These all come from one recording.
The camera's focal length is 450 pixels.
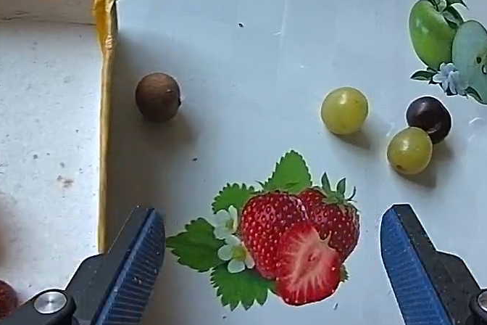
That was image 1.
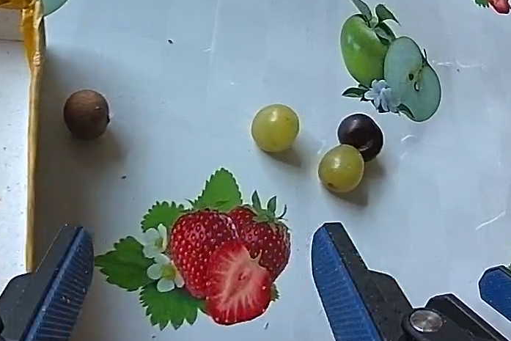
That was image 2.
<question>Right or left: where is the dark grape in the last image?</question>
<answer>right</answer>
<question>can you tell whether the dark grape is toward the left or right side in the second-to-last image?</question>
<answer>right</answer>
